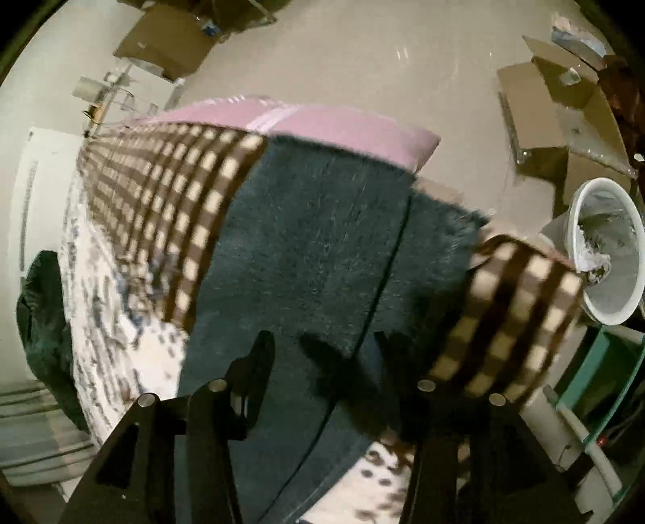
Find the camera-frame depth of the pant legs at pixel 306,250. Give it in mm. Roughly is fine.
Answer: 140
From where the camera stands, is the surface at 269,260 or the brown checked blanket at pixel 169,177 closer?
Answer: surface at 269,260
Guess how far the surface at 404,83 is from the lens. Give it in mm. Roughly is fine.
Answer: 681
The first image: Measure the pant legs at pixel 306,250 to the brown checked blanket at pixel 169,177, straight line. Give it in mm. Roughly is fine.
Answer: 178
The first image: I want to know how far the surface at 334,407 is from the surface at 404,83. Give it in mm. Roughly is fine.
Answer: 1009
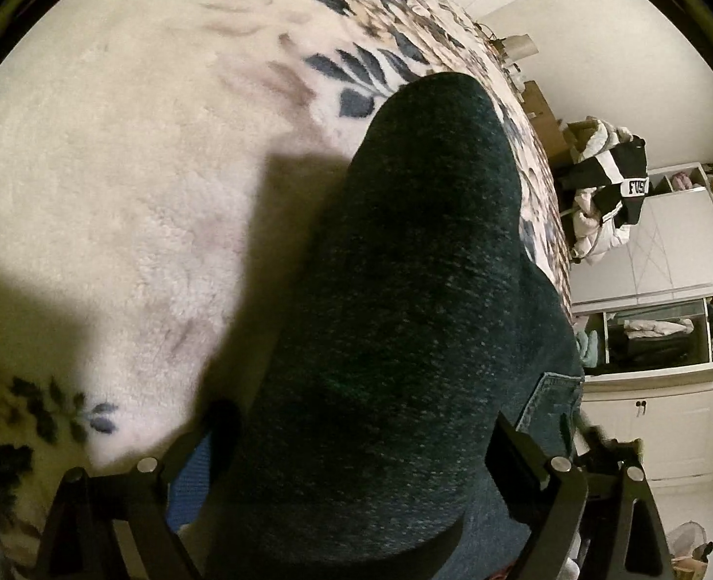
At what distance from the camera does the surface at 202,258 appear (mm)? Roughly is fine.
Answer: 74
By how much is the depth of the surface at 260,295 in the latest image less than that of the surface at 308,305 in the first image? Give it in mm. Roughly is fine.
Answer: 52
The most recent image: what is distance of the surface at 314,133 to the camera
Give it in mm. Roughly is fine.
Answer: 100
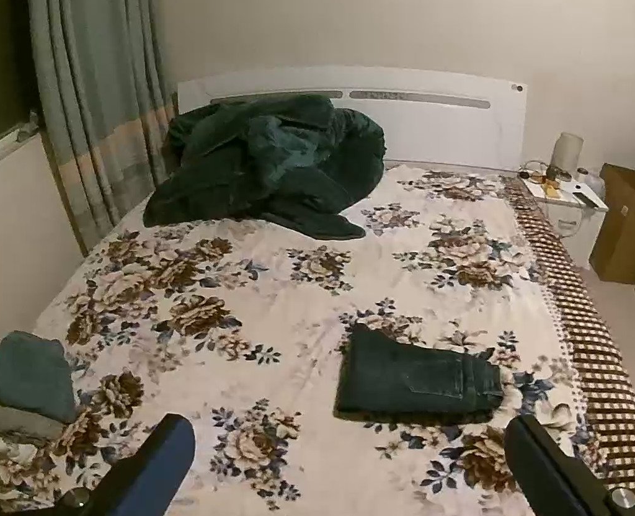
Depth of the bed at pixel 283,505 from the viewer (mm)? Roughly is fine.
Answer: 563
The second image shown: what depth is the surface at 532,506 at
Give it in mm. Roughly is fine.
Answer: 54
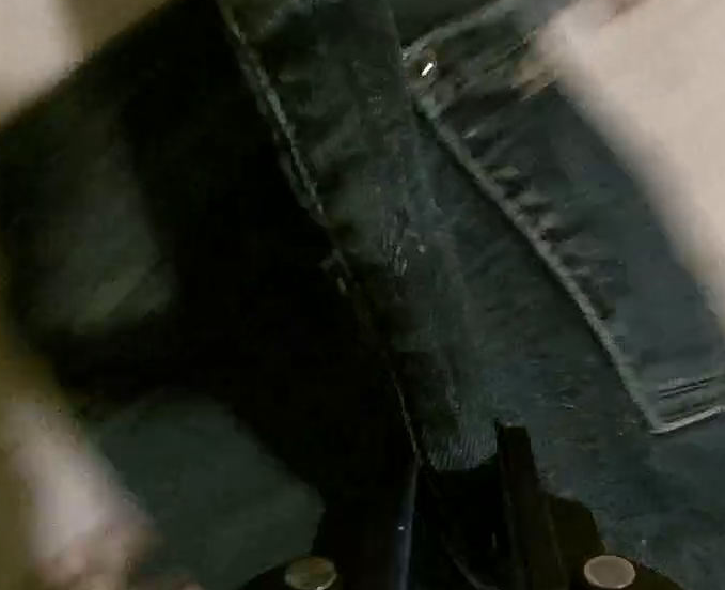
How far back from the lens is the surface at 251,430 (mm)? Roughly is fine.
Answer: 195
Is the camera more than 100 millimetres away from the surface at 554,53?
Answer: Yes
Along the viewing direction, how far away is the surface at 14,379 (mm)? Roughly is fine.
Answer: 192
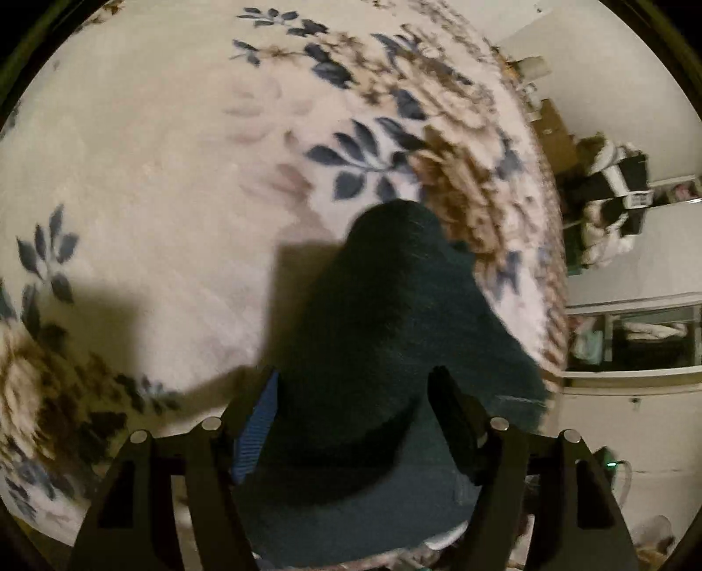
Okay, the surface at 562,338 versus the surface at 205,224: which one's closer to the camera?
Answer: surface at 205,224
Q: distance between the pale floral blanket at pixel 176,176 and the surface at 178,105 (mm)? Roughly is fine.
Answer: 47
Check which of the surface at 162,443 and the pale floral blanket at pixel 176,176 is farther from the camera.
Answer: pale floral blanket at pixel 176,176
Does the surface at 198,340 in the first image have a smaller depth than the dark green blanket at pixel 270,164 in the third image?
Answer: Yes
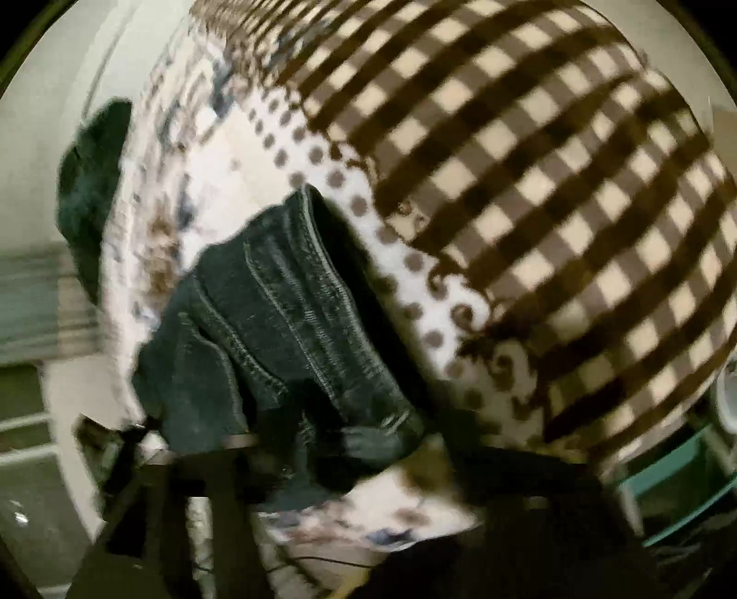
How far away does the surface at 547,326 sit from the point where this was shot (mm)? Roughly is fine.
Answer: 110
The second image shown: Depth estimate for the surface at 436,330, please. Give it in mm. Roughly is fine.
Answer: 62
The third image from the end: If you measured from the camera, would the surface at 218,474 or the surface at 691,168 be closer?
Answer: surface at 218,474
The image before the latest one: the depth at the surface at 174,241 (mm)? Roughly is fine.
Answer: 100
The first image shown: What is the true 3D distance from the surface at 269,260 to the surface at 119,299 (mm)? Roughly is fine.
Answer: 266
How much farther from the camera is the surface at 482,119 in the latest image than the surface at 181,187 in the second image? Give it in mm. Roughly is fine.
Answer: 29
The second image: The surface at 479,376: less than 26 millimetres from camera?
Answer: No
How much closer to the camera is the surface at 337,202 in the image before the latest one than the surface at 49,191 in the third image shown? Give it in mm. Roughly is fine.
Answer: 1093
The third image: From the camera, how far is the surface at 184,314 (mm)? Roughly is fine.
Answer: 963
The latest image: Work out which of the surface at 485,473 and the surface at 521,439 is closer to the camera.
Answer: surface at 485,473
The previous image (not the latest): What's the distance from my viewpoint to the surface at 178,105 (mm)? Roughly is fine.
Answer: 92
